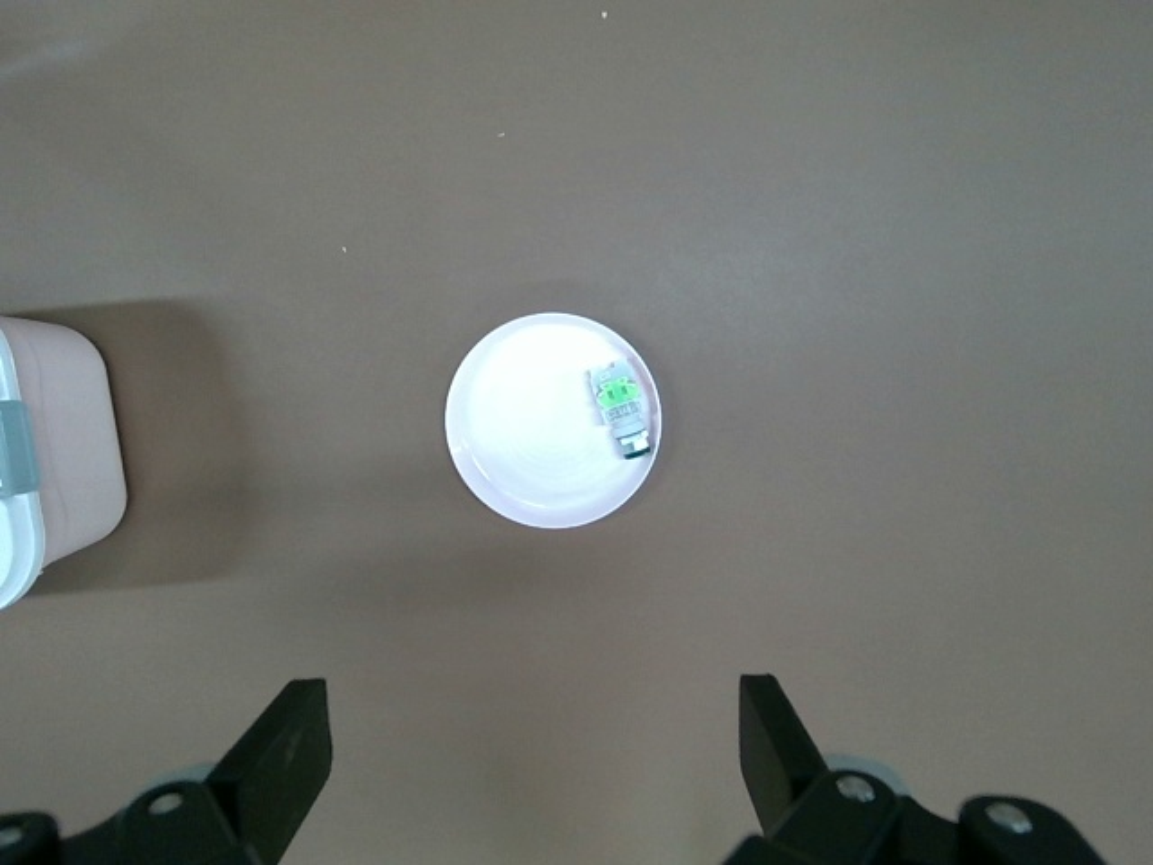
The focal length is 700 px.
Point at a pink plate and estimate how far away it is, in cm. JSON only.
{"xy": [550, 420], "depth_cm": 60.8}
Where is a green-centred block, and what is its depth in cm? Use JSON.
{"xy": [622, 406], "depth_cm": 58.1}
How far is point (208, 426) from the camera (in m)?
0.624
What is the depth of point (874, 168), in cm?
58.0
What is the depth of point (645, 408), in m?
0.586
